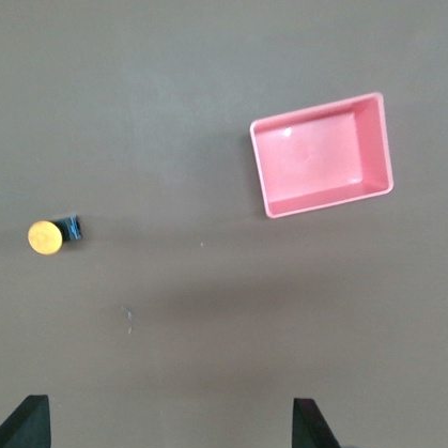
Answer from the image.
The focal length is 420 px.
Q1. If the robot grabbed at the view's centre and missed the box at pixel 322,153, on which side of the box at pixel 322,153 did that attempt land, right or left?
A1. left

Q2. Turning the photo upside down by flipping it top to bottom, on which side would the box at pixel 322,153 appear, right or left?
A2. right

